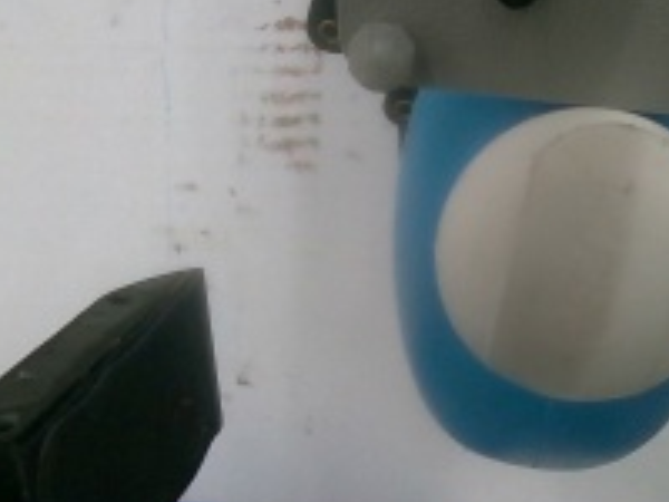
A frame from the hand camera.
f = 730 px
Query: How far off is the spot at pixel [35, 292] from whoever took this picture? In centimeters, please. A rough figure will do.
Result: 41
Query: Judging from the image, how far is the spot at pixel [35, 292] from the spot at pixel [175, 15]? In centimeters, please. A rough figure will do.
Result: 17
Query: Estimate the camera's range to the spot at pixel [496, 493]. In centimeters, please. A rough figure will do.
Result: 37
